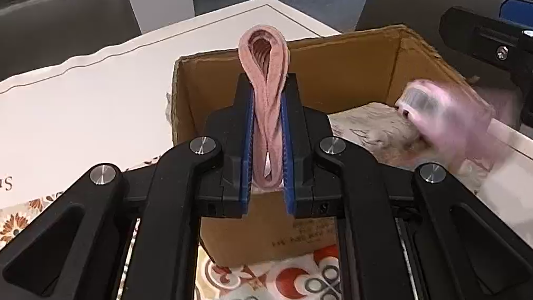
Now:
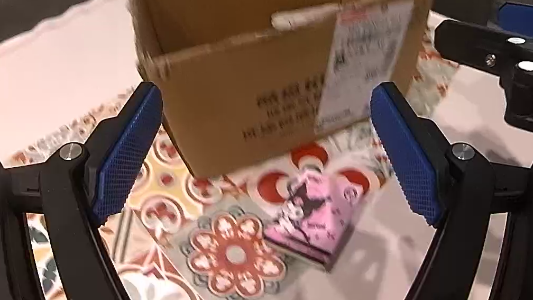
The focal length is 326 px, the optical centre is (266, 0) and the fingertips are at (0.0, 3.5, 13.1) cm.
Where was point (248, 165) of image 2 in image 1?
[270, 260]
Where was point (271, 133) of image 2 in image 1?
[299, 240]
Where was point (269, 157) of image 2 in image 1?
[292, 255]
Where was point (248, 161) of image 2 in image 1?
[270, 256]
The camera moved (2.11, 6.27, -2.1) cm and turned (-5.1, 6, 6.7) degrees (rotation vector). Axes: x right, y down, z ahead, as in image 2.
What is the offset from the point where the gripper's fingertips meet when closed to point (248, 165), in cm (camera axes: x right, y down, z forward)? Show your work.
Same point in image 1: (270, 260)
Lens distortion: too large to triangulate
Depth by eye ≈ 26.4 cm
Right of the camera ≈ -1.6 cm
Down from the camera ≈ 14.7 cm
From the fingertips = (right, down, depth) - fingertips = (-1.6, 14.7, 26.4) - (0.0, 3.5, 13.1) = (-1.6, 11.2, 13.3) cm
Between the fingers? no
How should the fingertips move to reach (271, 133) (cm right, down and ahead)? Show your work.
Same point in image 1: (299, 240)
Lens distortion: too large to triangulate
Depth by eye ≈ 24.8 cm
Right of the camera ≈ 0.4 cm
Down from the camera ≈ 10.7 cm
From the fingertips = (right, down, depth) - fingertips = (0.4, 10.7, 24.8) - (0.0, 3.5, 13.1) = (0.4, 7.2, 11.7) cm
Between the fingers? no
